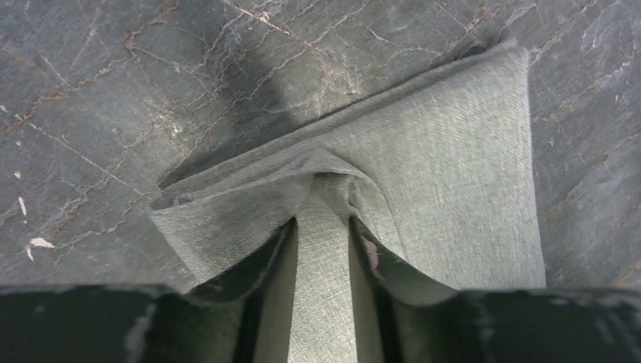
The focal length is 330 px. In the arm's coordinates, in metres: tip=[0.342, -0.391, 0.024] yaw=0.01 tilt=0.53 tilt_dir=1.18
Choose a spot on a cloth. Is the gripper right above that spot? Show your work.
Cloth: at (413, 162)
Going straight down, the gripper lands at: (318, 217)
Error right in the image ≈ 0.044 m
Error up in the image ≈ 0.024 m
Image right, in the arm's axes = (cos(yaw), sin(yaw)) = (cos(0.01), sin(0.01)) = (1.000, 0.010)
Image up, in the arm's axes = (-sin(yaw), cos(yaw)) = (-0.010, 1.000)
Move = error right × image right + error up × image up = 0.044 × (1.000, 0.010) + 0.024 × (-0.010, 1.000) = (0.044, 0.024) m
New position = tip + move = (0.342, -0.391) + (0.044, 0.024) = (0.386, -0.367) m
Distance to move = √(0.044² + 0.024²) = 0.050 m
Lined up (within 0.02 m)? 0.050 ≥ 0.02, so no
